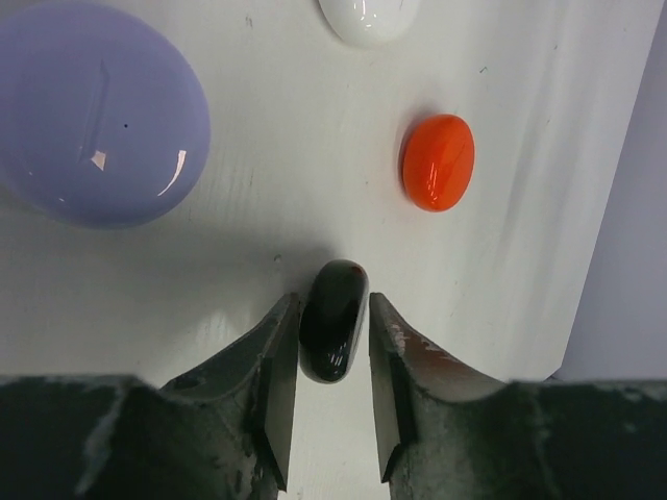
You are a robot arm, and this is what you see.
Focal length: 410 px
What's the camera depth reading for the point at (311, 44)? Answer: 6 inches
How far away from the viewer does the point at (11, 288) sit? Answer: 4 inches
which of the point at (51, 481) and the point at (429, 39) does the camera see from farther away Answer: the point at (429, 39)
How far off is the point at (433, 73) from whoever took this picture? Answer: 8 inches
